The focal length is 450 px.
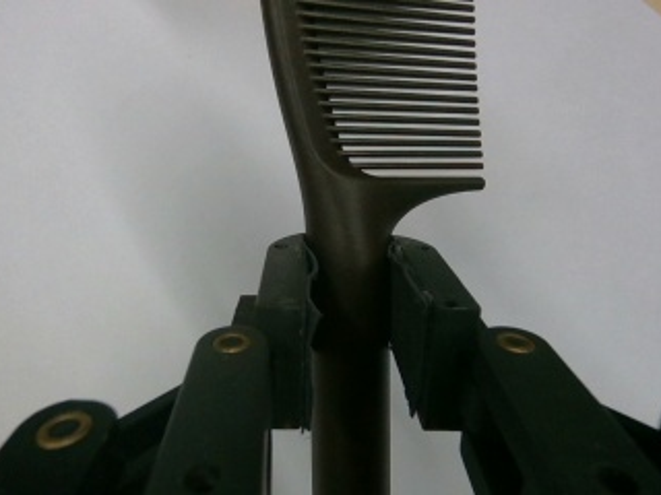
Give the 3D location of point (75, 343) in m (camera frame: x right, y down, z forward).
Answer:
(-0.094, 0.035, 0.160)

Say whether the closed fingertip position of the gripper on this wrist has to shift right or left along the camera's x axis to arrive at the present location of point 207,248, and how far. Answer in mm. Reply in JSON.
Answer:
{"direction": "left", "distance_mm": 54}

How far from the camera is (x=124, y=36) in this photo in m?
0.207

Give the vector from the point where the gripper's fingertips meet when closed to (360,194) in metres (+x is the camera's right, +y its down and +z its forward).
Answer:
(0.002, -0.017, -0.024)

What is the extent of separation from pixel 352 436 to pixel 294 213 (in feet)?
0.378

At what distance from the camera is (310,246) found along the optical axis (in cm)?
9.6

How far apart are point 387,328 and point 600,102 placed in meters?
0.211

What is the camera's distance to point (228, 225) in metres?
0.184

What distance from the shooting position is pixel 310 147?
8.9 centimetres

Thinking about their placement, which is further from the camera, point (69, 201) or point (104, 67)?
point (104, 67)

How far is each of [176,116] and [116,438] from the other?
167mm

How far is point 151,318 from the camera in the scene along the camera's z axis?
16.7 cm

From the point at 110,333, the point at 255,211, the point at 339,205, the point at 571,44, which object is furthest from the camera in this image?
the point at 571,44

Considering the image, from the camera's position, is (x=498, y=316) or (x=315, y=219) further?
(x=498, y=316)

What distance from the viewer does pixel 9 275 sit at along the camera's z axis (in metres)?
0.164

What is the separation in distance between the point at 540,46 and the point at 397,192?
205 millimetres

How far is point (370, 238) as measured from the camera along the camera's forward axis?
0.293ft

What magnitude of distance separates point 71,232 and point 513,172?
0.194m

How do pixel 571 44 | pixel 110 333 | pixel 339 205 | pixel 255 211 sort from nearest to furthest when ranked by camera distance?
pixel 339 205 < pixel 110 333 < pixel 255 211 < pixel 571 44

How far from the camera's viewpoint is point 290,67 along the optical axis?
8.8 cm

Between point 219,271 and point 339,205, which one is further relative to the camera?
point 219,271

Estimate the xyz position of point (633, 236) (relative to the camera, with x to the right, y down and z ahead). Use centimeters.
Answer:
(13.8, -0.5, 21.0)

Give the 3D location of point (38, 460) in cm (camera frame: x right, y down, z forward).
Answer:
(-3.4, 2.5, 5.0)

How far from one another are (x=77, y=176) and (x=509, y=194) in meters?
0.188

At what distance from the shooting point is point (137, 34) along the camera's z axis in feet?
0.684

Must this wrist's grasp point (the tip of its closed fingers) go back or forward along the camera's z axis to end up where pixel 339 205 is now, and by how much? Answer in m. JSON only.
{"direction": "back", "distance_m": 0.023}

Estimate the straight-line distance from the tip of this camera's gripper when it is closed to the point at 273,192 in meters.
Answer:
0.089
